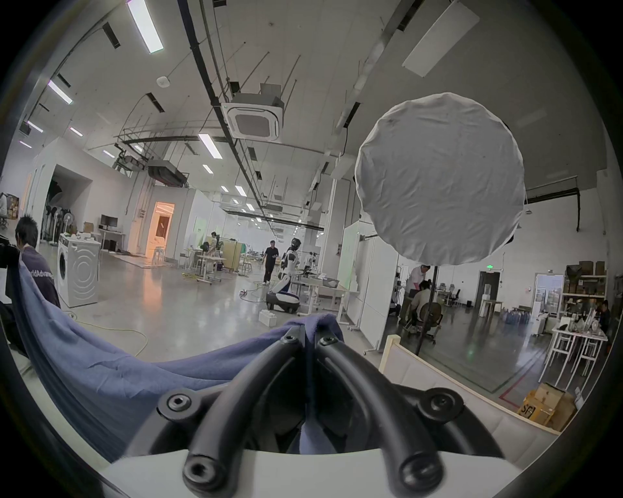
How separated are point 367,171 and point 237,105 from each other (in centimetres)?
268.6

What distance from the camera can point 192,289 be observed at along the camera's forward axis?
3685mm

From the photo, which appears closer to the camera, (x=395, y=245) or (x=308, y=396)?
(x=308, y=396)

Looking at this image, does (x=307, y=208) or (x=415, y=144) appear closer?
(x=415, y=144)

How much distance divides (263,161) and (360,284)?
5.77 m

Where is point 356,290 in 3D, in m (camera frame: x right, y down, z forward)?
(0.893, 0.806, 3.530)

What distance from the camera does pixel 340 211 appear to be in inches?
236.06

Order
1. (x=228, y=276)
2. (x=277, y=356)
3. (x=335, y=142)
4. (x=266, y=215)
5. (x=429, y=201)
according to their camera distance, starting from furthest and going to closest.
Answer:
(x=266, y=215)
(x=228, y=276)
(x=335, y=142)
(x=429, y=201)
(x=277, y=356)

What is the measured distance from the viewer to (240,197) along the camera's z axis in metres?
7.24

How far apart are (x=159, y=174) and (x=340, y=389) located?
24.922 ft

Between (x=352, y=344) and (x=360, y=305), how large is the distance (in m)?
0.95

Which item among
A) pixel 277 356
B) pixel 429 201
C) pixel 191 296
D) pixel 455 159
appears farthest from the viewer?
pixel 191 296

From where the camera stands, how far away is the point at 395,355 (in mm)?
720

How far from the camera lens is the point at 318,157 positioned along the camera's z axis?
603.1cm

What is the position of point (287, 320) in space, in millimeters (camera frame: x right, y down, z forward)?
(-452, 1297, 3200)

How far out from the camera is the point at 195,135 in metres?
4.00

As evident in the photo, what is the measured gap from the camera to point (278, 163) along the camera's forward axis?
6512 mm

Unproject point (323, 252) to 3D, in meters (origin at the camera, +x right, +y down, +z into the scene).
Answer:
(0.375, 0.085, 5.775)

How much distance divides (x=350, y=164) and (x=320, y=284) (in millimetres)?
2781

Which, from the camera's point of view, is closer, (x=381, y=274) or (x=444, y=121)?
(x=444, y=121)

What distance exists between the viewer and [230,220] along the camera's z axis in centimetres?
684.5

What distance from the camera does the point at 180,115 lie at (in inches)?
133.89

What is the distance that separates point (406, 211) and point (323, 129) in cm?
510.9
